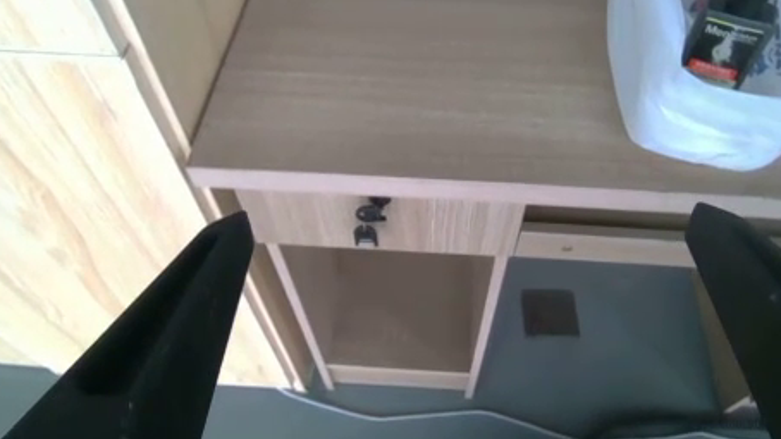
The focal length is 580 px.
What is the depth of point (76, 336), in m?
0.923
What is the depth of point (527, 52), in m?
0.615
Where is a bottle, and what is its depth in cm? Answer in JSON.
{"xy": [733, 28], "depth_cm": 50.2}
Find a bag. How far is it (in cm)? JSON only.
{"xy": [721, 128], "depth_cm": 46.8}
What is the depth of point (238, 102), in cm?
56.7
